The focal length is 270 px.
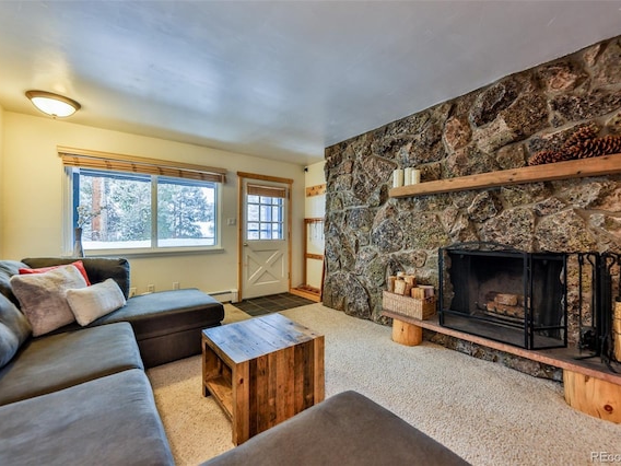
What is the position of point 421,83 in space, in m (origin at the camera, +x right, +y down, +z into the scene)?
(0.94, -1.27, 2.29)

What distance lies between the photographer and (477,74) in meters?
2.15

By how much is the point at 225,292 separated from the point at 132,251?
1.41m

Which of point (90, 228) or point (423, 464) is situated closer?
point (423, 464)

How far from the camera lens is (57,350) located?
160 centimetres

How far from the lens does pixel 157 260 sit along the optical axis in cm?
366

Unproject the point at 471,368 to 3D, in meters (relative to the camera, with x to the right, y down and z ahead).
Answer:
(1.32, 1.11, 2.20)

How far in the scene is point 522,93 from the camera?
6.94 feet

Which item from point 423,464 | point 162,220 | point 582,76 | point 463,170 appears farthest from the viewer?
point 162,220

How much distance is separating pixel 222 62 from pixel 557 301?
313cm

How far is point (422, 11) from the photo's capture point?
4.98ft

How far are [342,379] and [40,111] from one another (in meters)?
3.83

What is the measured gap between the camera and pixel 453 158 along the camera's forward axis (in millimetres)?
2536

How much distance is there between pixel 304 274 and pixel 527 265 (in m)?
3.66

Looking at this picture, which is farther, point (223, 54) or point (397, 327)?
point (397, 327)

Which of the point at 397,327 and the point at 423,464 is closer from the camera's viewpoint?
the point at 423,464

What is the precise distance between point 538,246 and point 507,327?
2.37 ft

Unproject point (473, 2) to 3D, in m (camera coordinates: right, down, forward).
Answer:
(0.89, -1.25, 1.46)

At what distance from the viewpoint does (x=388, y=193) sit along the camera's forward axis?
307 centimetres

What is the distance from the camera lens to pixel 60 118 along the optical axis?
302 cm

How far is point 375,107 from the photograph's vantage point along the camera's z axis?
275 centimetres

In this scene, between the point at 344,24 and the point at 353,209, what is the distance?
87.0 inches

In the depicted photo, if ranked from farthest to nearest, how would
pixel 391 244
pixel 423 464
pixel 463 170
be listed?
pixel 391 244, pixel 463 170, pixel 423 464
